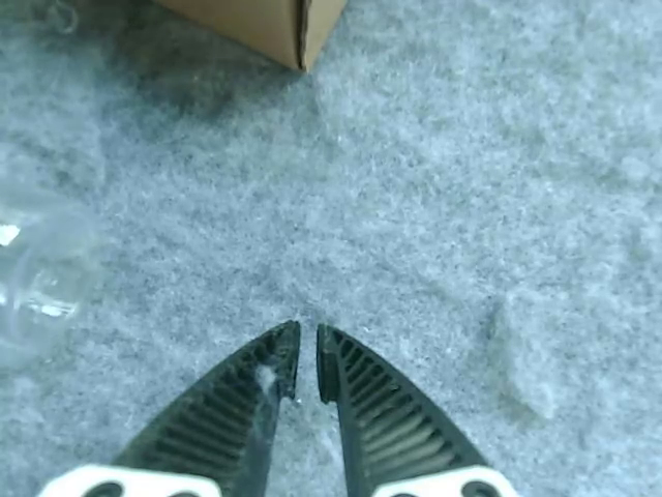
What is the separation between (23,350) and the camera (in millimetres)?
128

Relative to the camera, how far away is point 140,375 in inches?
5.09

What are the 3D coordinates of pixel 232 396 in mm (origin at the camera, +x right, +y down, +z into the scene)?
(-23, 30, 97)

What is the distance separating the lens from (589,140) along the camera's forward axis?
14.5cm

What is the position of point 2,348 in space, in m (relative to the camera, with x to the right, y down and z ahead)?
(-0.094, 0.027, 0.128)

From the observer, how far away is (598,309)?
0.138 metres

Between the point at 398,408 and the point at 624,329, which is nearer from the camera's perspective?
the point at 398,408

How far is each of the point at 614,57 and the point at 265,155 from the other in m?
0.115

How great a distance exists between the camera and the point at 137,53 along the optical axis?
0.462 ft

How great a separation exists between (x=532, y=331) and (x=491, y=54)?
8.6 cm

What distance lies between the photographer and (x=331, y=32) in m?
0.145

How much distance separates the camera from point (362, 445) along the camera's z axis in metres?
0.085

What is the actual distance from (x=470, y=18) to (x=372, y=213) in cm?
7.0

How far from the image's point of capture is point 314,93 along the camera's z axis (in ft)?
0.466

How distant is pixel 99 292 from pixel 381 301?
80 mm

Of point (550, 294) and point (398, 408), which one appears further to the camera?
point (550, 294)

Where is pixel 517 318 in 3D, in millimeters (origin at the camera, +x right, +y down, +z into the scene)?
(51, 20, 137)

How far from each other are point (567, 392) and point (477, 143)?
7.8 centimetres

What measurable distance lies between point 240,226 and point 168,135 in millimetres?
35

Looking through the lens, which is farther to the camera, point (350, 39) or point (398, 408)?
point (350, 39)

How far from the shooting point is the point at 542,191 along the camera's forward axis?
5.59 inches
